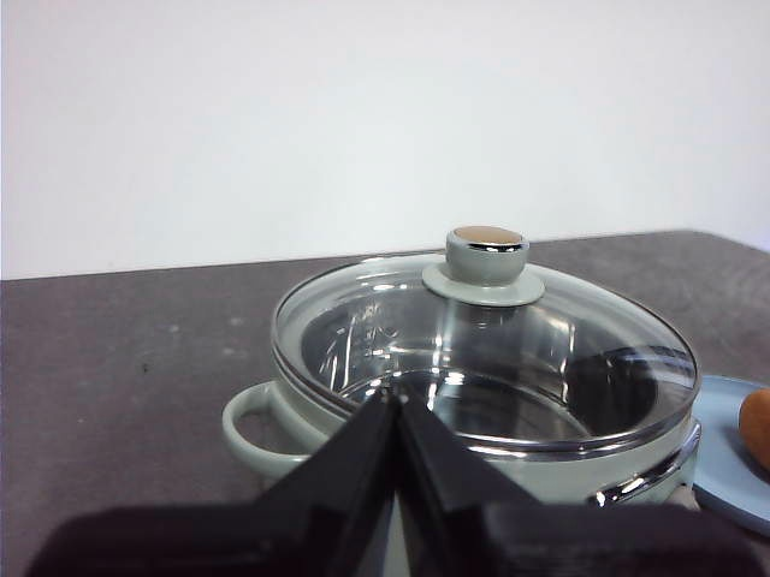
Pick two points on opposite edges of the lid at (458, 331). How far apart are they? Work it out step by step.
Physical size: about 24.2 cm
Opposite edges: (294, 288), (695, 394)
Apparent size = sqrt((695 - 294)^2 + (394 - 288)^2) = 415 px
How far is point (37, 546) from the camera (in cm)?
33.2
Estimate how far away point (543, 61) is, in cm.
84.9
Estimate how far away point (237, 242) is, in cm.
79.4
